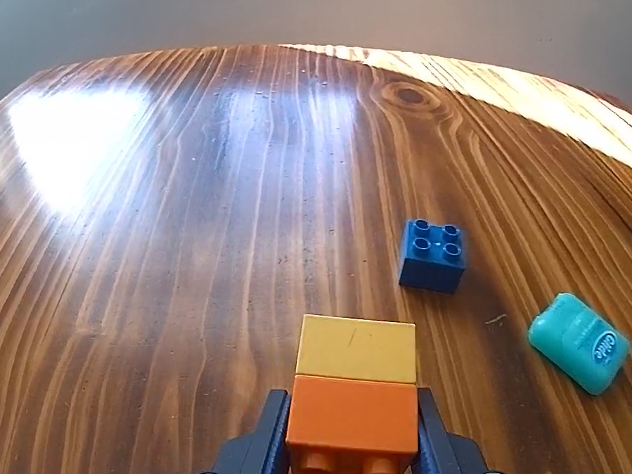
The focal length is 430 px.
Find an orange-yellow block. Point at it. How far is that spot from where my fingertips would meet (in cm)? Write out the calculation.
Where the fingertips would meet: pixel (344, 403), depth ≈ 13.1 cm
Orange-yellow block: pixel (350, 428), depth ≈ 9.7 cm
Ahead = object depth - fingertip depth = 9.7 - 13.1 = -3.4 cm
Right of the fingertips ≈ 0.1 cm
Down from the fingertips ≈ -0.3 cm
Distance = √(ahead² + right² + down²) = √((-3.4)² + 0.1² + (-0.3)²) = 3.4 cm
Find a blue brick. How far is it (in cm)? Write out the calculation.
Position in the image: (431, 254)
Edges: (399, 250), (465, 261)
Span in the image = √((465 - 399)² + (261 - 250)²) = 67 px
Physical span ≈ 3.4 cm
Distance = focal length · physical span / span in the image = 430 · 3.4 / 67 = 21.8 cm
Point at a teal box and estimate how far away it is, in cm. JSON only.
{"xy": [569, 332], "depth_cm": 18.9}
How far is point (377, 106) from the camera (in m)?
0.388
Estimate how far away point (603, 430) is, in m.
0.171
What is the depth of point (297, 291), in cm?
21.5
